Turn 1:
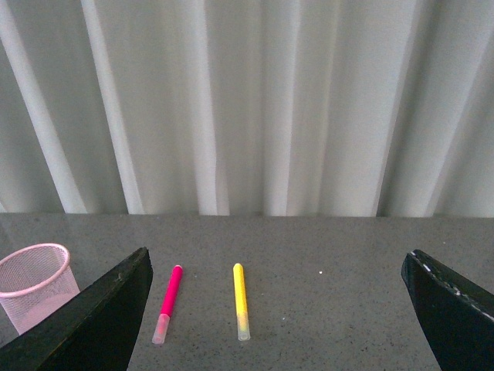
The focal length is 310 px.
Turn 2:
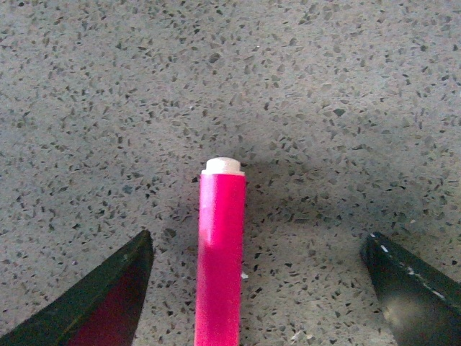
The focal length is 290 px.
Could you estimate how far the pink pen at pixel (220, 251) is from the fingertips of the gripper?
1.3 cm
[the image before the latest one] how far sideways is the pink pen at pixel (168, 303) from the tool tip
12.0 cm to the left
